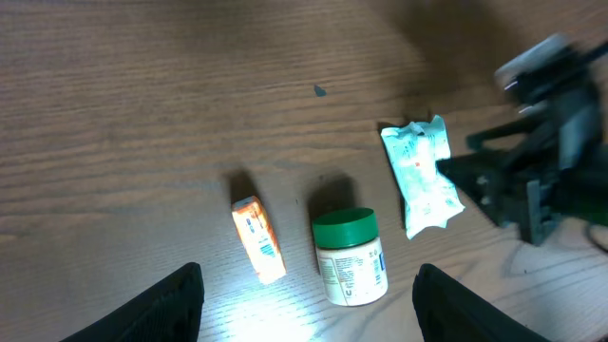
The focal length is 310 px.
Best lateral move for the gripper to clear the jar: left.
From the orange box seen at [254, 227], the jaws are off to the right as seen in the photo.
